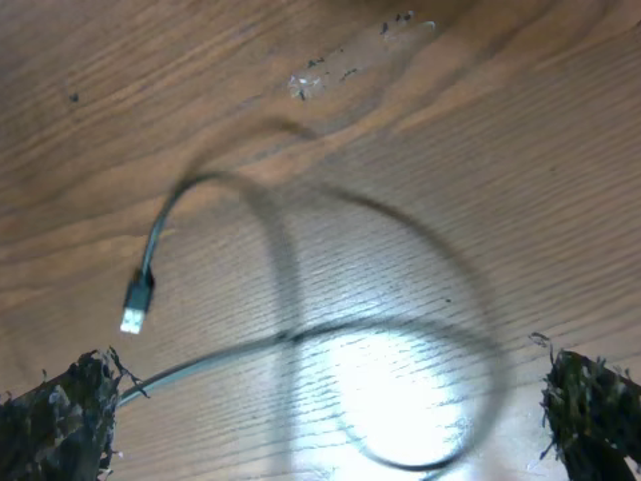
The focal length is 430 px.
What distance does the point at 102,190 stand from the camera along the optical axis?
0.868ft

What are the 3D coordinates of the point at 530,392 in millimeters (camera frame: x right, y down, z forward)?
(123, 89, 253)

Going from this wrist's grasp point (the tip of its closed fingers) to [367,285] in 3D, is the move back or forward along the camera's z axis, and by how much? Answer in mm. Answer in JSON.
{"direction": "forward", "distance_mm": 158}

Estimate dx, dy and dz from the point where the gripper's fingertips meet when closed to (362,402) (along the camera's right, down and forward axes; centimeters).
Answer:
(2.6, 6.7, 17.5)

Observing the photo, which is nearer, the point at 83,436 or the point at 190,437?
the point at 83,436

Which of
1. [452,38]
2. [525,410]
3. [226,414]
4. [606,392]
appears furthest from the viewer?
[226,414]

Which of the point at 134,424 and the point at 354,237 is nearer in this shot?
the point at 354,237

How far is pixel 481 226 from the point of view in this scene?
9.34 inches

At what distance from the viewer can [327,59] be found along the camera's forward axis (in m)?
0.230

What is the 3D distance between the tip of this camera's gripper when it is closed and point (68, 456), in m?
0.050

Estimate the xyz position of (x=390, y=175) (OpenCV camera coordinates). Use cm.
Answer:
(3.9, -3.6, 23.8)

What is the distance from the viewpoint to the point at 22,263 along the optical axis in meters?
0.284

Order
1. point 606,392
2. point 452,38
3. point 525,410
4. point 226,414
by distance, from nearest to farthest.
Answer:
point 606,392 → point 452,38 → point 525,410 → point 226,414

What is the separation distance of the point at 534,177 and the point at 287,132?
0.442 feet

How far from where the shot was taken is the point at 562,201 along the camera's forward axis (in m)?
0.228

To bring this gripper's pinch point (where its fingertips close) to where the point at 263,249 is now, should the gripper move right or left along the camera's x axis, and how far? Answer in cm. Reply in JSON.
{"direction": "left", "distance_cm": 3.3}

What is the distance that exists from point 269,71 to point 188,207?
0.092 m

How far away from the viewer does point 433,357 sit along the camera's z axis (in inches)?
10.11

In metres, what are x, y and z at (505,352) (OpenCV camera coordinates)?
(0.107, 0.064, 0.250)

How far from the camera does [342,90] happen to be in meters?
0.232

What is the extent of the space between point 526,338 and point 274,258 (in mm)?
152

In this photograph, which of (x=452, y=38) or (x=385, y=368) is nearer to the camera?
(x=452, y=38)

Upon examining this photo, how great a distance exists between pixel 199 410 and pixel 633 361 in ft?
0.866

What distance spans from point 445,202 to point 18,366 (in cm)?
30.8

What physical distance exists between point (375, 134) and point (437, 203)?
51mm

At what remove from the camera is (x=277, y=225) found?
0.832ft

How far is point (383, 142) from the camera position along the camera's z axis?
23.5cm
